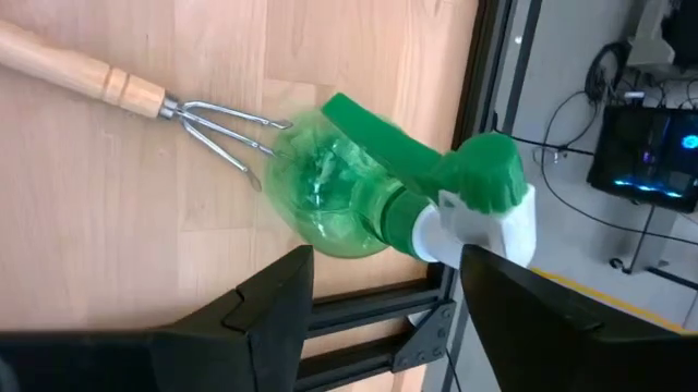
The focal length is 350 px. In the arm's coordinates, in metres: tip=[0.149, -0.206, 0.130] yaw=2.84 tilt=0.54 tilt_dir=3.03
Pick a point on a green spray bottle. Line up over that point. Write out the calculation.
Green spray bottle: pixel (360, 196)
Where the gripper would land: (257, 178)
Error right in the picture: about 0.030 m
Error up in the picture: about 0.001 m
Picture right, in the arm's axes = (cos(yaw), sin(yaw)) = (cos(2.84), sin(2.84)) = (-0.955, 0.297)
Picture up, in the arm's axes = (-sin(yaw), cos(yaw)) = (-0.297, -0.955)
Move = error right * picture right + error up * picture up = 0.030 * (-0.955, 0.297) + 0.001 * (-0.297, -0.955) = (-0.029, 0.008) m
New position = tip + move = (0.149, -0.206) + (-0.029, 0.008) = (0.120, -0.198) m
Length of the move = sqrt((-0.029)^2 + 0.008^2) = 0.030 m
Lined up before moving (within 0.02 m)? 0.030 >= 0.02, so no
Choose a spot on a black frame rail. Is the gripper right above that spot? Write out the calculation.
Black frame rail: pixel (360, 316)
Where the gripper would land: (257, 178)
Error right in the picture: about 0.073 m
Error up in the picture: about -0.120 m
Picture right, in the arm's axes = (cos(yaw), sin(yaw)) = (cos(2.84), sin(2.84)) = (-0.955, 0.297)
Picture up, in the arm's axes = (-sin(yaw), cos(yaw)) = (-0.297, -0.955)
Move = error right * picture right + error up * picture up = 0.073 * (-0.955, 0.297) + (-0.120) * (-0.297, -0.955) = (-0.034, 0.136) m
New position = tip + move = (0.149, -0.206) + (-0.034, 0.136) = (0.115, -0.070) m
Length of the move = sqrt((-0.034)^2 + 0.136^2) = 0.140 m
Lined up (within 0.02 m)? 0.140 >= 0.02, so no
